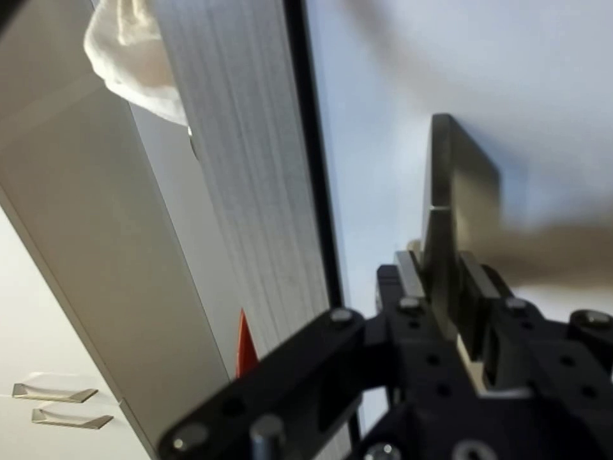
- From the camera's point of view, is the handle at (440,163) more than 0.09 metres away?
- Yep
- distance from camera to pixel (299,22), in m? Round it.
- ~0.13 metres
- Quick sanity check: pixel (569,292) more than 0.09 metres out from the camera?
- Yep
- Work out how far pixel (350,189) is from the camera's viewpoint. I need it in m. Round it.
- ~0.16 metres
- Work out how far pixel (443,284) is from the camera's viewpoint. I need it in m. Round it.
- ~0.15 metres
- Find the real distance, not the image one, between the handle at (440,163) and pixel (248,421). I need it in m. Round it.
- ~0.09 metres
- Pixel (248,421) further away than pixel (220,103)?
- Nope
